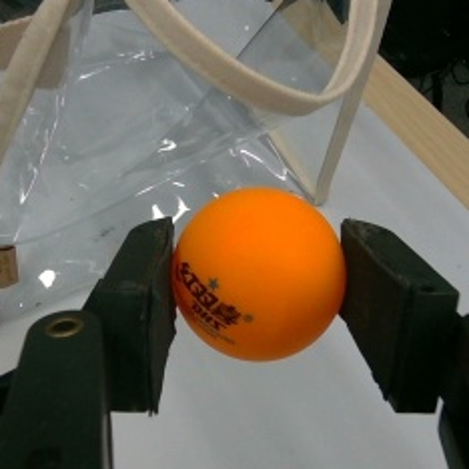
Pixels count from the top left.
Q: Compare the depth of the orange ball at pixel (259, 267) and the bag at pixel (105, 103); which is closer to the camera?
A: The orange ball
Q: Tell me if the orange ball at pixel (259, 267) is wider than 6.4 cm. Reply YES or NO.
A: NO
